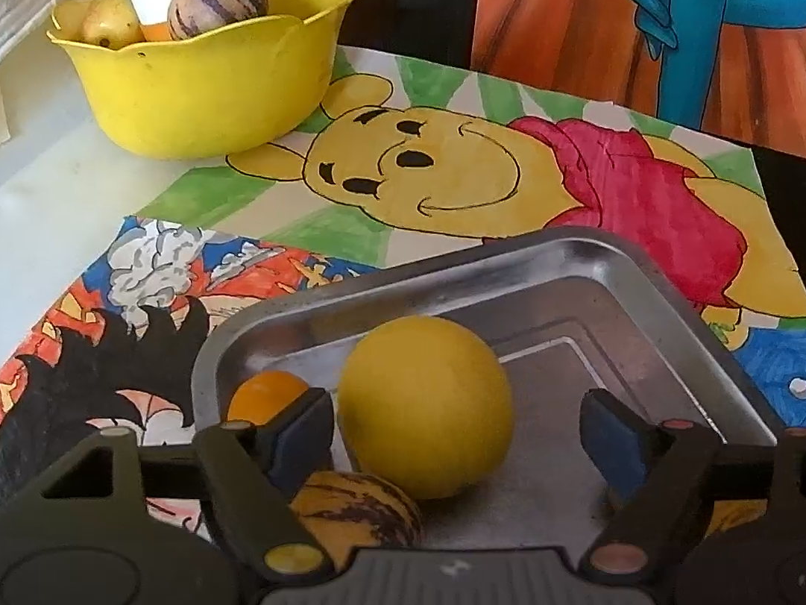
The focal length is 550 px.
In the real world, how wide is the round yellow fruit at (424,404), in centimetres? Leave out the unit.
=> 5.1
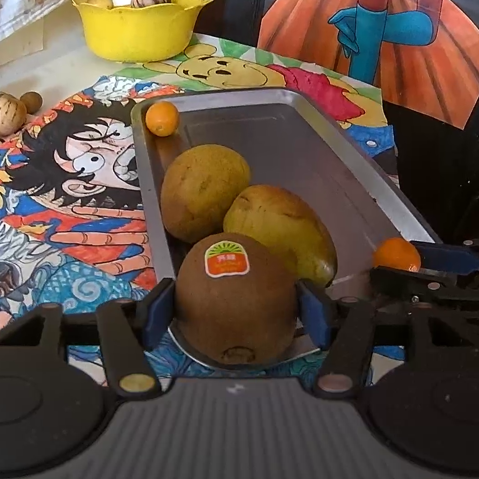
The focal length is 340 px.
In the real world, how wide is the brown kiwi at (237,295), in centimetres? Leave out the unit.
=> 4.8
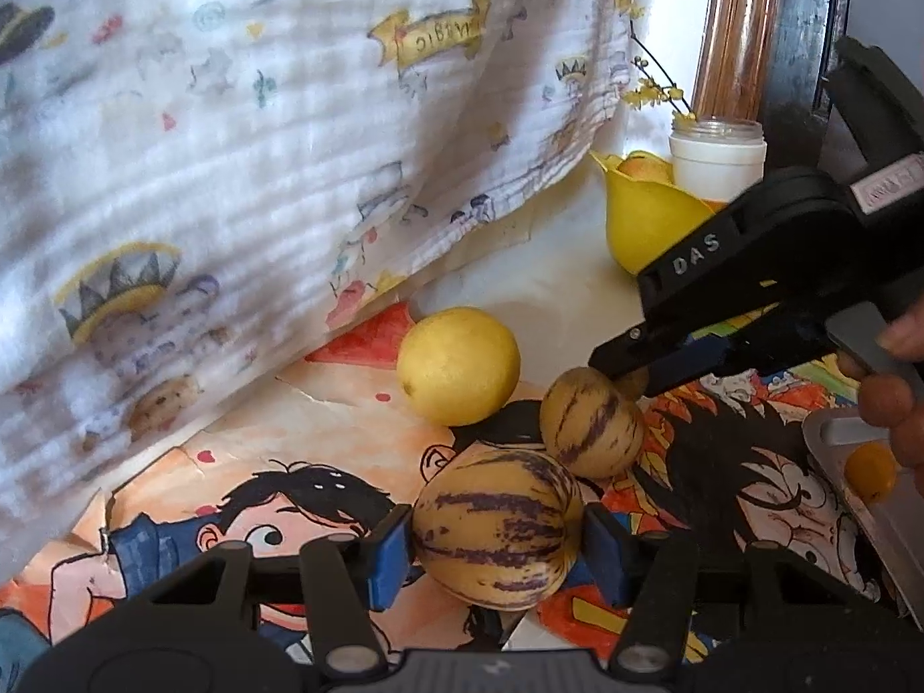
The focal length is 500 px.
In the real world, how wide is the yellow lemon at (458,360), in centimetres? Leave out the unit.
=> 5.7
